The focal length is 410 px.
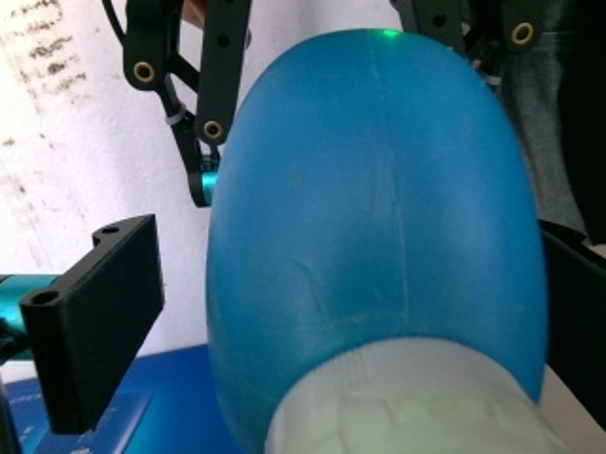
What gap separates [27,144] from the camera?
269mm

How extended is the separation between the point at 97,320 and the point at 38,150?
249mm

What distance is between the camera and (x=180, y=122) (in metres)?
0.125

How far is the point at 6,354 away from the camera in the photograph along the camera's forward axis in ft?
0.218

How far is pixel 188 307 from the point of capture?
313mm

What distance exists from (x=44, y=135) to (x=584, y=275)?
0.989 feet

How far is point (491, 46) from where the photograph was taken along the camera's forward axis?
11.2cm

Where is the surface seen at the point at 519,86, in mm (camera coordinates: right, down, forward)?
(201, -131, 383)

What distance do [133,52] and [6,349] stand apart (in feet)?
0.241

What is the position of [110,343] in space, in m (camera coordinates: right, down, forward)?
(-0.038, 0.023, 0.080)

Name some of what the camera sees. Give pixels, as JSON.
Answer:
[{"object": "white collar", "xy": [404, 401]}]

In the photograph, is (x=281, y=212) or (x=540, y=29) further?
(x=540, y=29)

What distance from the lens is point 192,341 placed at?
12.74 inches

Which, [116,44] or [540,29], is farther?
[116,44]

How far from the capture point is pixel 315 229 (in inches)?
2.48

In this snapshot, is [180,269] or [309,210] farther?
[180,269]

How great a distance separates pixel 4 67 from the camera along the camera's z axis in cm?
25.2

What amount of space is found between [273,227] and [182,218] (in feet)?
0.783
